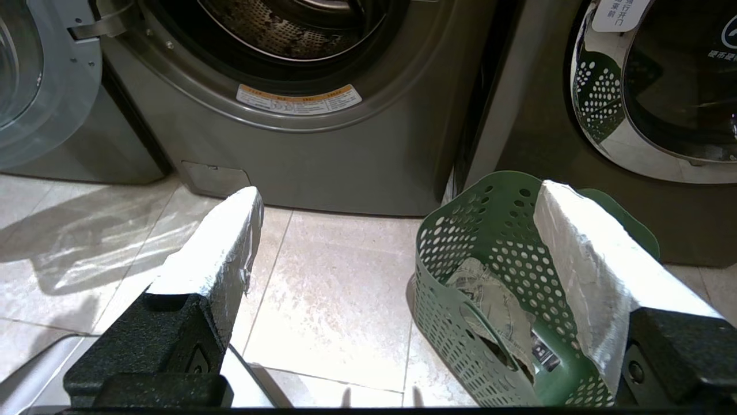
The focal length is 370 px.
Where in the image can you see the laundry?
[489,306]

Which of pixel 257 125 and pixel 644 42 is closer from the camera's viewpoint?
pixel 644 42

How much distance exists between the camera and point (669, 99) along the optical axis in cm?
56.1

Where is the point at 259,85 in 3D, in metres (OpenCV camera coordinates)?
(-0.216, -0.239, 0.722)

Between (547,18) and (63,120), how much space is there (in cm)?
79.6

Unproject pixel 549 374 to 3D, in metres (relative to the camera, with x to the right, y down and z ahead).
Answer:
(0.366, 0.342, 0.756)

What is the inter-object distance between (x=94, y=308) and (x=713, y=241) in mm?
1418

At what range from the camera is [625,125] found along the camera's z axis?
590mm

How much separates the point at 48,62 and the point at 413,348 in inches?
32.27

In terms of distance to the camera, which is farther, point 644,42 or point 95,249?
point 95,249

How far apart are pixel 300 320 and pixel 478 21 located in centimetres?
67.0

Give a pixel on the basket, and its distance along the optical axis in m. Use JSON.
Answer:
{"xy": [460, 253], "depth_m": 0.807}

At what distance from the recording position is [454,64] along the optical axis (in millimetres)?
604

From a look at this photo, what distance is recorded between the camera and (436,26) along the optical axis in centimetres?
57.8

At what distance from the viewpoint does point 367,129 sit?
2.402 ft

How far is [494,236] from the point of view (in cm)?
79.2

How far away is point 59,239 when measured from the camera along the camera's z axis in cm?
93.5

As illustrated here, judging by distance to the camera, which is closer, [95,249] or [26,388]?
[26,388]

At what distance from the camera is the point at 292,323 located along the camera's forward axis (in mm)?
819
